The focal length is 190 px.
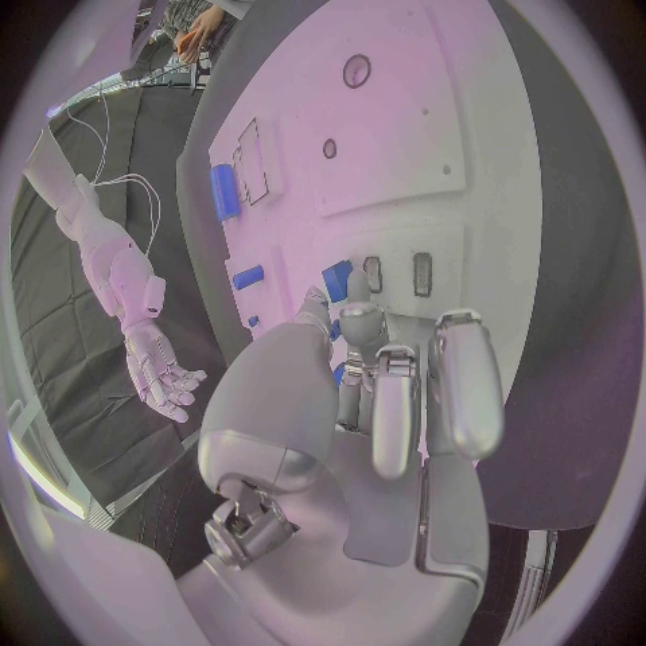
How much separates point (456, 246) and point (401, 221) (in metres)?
0.040

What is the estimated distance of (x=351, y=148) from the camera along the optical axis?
0.104m

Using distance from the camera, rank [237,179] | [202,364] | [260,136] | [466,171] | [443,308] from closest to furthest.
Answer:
[466,171] < [443,308] < [260,136] < [237,179] < [202,364]

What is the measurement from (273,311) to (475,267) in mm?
221

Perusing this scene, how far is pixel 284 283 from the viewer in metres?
0.214

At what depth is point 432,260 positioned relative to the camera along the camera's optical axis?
101mm

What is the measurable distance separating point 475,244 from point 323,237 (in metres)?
0.120

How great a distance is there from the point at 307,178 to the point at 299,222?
0.037m

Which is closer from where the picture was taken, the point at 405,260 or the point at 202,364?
the point at 405,260

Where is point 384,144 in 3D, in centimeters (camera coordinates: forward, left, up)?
(9.0, -3.7, 9.2)

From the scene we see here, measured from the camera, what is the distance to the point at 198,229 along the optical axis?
39.1 cm

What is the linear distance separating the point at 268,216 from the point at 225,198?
0.076 metres

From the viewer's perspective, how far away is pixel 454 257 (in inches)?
3.61

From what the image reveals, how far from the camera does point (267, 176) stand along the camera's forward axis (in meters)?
0.148

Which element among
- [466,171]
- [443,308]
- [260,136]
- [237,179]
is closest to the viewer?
[466,171]

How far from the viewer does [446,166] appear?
2.93 inches

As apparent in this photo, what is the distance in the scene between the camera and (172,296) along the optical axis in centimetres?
80.5

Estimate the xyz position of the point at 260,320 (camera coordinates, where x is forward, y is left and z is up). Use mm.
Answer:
(275, 102, 5)

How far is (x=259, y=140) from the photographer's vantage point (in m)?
0.135

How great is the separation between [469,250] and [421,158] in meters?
0.054

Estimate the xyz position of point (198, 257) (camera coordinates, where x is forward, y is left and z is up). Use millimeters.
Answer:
(459, 384, 164)

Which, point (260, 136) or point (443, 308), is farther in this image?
point (260, 136)

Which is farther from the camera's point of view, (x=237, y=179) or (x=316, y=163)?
(x=237, y=179)
